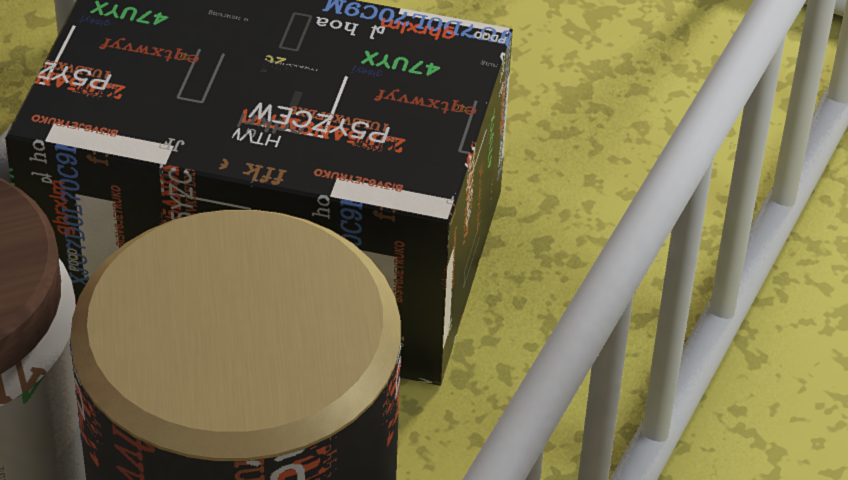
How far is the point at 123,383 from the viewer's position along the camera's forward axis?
53.2 cm

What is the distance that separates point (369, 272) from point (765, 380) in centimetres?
16.8

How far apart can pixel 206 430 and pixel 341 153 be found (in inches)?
5.44

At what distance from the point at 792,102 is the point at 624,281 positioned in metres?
0.169

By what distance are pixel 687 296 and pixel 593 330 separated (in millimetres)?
92

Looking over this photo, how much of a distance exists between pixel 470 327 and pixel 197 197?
9.4cm

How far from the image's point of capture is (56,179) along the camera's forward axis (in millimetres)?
653

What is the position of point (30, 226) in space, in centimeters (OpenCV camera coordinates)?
(-9.1, -0.3, 56.7)

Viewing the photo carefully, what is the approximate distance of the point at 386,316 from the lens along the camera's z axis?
54.9 cm

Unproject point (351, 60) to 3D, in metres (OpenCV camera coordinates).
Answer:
(-0.020, -0.049, 0.669)

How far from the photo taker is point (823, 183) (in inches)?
28.97

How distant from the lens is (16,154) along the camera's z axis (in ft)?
2.131

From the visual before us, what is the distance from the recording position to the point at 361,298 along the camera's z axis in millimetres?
551

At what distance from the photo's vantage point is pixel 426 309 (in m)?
0.655

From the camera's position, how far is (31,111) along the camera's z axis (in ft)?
2.138

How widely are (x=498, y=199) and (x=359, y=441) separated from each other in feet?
0.647

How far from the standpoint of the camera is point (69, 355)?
22.60 inches

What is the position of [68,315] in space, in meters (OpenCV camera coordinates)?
(-0.083, 0.018, 0.574)
